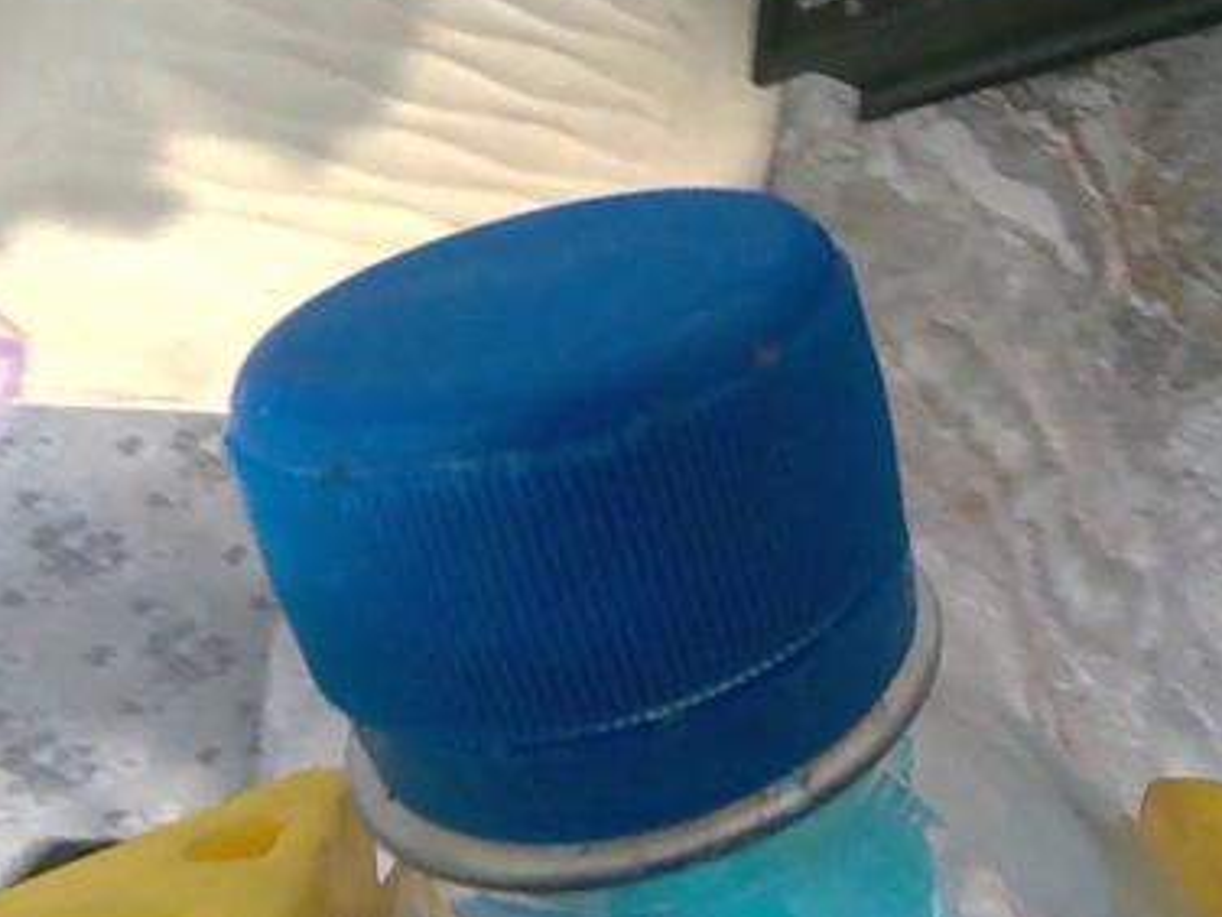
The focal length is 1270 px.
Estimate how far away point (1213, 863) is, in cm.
7.8
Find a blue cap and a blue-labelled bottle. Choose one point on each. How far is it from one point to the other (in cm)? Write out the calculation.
Blue cap: at (567, 463), depth ~ 6.1 cm
Blue-labelled bottle: at (742, 886), depth ~ 7.1 cm
Difference across the image ~ 2.6 cm
Depth difference = 7.1 - 6.1 = 1.0 cm
Straight-line distance = sqrt(difference across the image**2 + depth difference**2) = sqrt(2.6**2 + 1.0**2) = 2.8 cm
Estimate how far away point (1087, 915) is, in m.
0.08
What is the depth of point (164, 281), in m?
0.31
